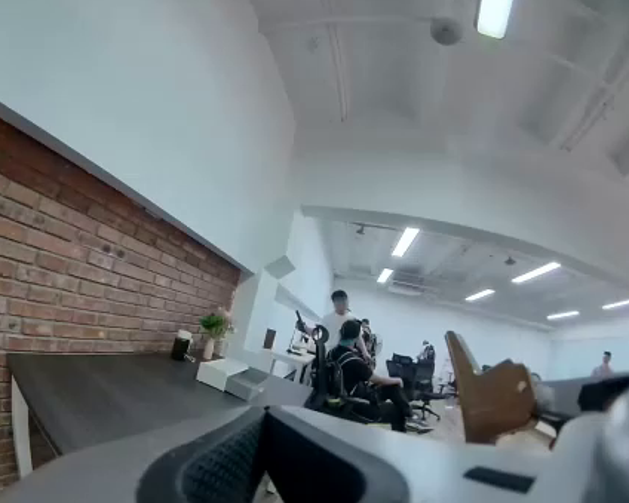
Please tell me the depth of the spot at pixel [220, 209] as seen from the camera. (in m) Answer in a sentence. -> The distance between the lens and the spot at pixel [220, 209] is 1.22 m.
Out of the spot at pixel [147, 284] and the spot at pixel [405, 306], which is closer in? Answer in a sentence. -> In this photo, of the spot at pixel [147, 284] and the spot at pixel [405, 306], the one closer to the camera is the spot at pixel [147, 284].
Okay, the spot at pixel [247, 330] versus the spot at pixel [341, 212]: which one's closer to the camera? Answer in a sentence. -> From the camera's viewpoint, the closer of the spot at pixel [247, 330] and the spot at pixel [341, 212] is the spot at pixel [247, 330].
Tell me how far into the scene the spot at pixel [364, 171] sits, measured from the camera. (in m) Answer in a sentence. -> The picture puts the spot at pixel [364, 171] at a depth of 2.09 m.
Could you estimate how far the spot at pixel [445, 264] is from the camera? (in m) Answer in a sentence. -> The spot at pixel [445, 264] lies at roughly 5.11 m from the camera.
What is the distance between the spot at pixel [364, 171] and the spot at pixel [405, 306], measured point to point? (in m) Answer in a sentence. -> The vector from the spot at pixel [364, 171] to the spot at pixel [405, 306] has a length of 4.81 m.
